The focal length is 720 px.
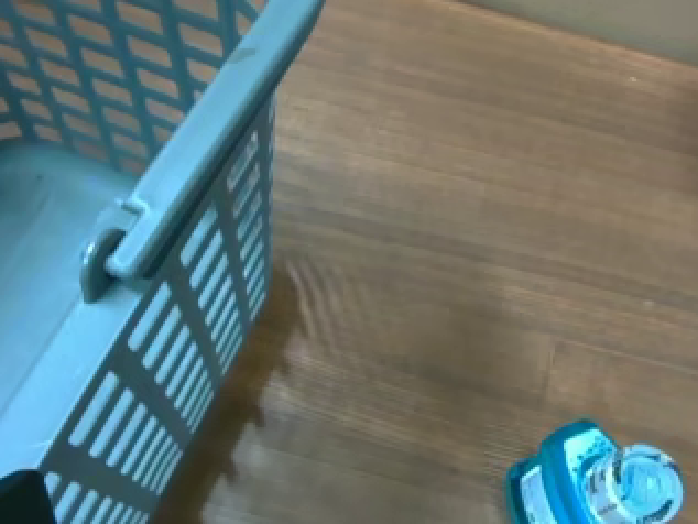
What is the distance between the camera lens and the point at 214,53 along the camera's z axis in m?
0.36

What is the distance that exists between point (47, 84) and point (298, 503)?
295 mm

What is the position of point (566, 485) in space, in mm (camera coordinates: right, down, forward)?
(98, 101, 314)

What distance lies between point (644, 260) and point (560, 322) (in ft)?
0.27

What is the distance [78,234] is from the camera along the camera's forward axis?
1.623 feet

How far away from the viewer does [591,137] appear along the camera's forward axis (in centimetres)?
55.3

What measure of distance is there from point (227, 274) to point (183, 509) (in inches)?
7.15

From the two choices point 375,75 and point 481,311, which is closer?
point 481,311

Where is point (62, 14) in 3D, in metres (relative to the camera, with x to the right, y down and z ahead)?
(-0.147, -0.128, 0.380)

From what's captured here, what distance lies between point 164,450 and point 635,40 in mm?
503

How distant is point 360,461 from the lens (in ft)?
1.47

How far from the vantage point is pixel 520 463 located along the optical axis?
422mm

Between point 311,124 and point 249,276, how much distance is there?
0.21m

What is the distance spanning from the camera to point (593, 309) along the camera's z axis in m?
0.49

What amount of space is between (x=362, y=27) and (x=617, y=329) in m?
0.33

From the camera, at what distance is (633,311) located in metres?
0.49

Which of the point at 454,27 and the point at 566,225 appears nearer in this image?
the point at 566,225

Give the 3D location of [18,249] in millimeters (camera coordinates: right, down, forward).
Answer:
(-216, -8, 489)

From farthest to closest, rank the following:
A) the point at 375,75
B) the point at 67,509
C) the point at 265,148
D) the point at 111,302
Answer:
the point at 375,75
the point at 265,148
the point at 67,509
the point at 111,302

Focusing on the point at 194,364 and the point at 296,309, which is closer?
the point at 194,364

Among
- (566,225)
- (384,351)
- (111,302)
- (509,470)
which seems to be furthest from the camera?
(566,225)

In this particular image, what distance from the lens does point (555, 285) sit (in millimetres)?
497

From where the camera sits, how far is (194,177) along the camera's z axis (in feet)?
0.66
